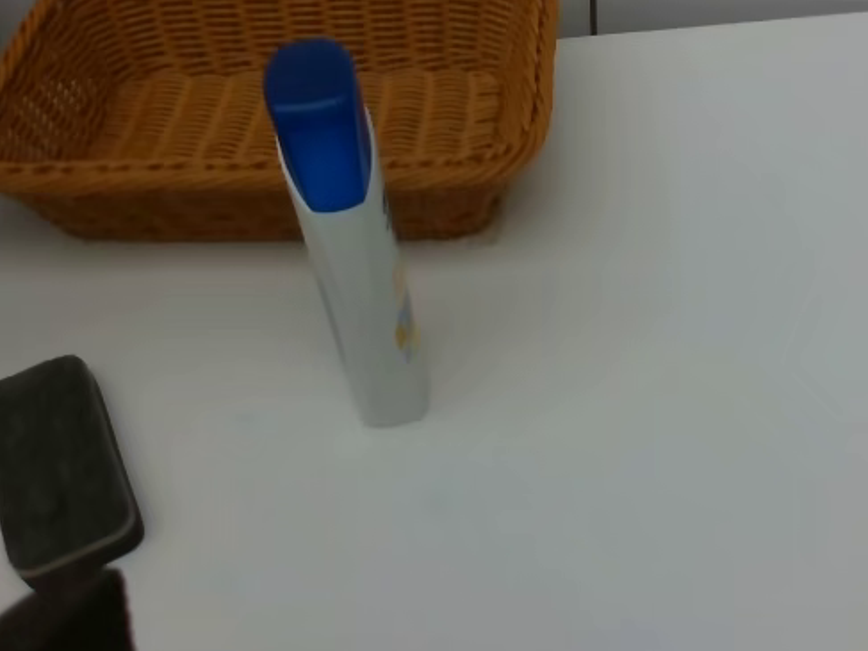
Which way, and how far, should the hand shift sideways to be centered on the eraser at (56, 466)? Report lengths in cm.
17.7 centimetres left, more or less.
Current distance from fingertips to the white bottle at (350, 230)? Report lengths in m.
That's about 0.274 metres.
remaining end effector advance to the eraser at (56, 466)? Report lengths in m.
Roughly 0.295 metres ahead of the tips.
